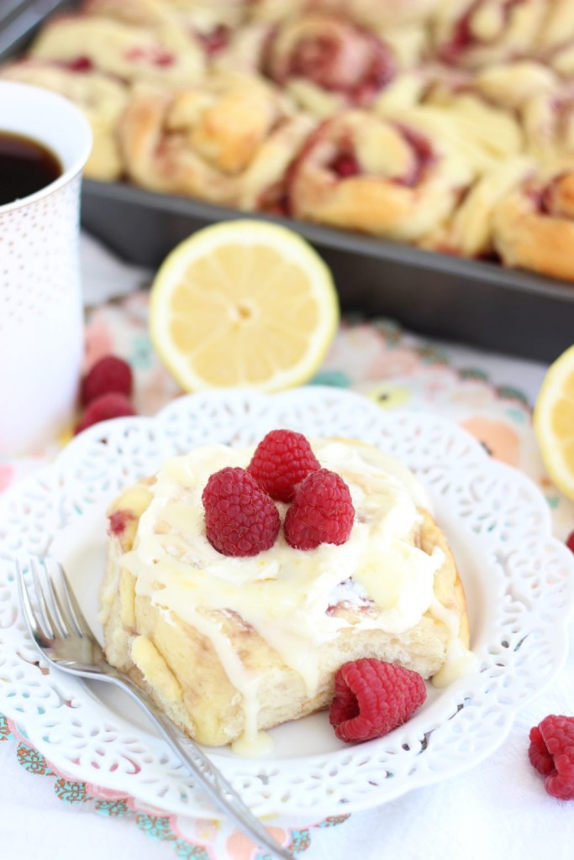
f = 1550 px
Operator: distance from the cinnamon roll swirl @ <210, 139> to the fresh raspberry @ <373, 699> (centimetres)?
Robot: 24.0 cm
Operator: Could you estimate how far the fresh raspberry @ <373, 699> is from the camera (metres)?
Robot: 0.356 m
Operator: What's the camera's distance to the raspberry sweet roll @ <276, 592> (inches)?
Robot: 14.4 in
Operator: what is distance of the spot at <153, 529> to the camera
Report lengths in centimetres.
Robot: 38.5 cm
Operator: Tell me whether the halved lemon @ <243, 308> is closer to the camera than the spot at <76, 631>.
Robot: No
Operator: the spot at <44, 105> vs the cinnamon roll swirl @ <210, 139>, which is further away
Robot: The cinnamon roll swirl @ <210, 139>
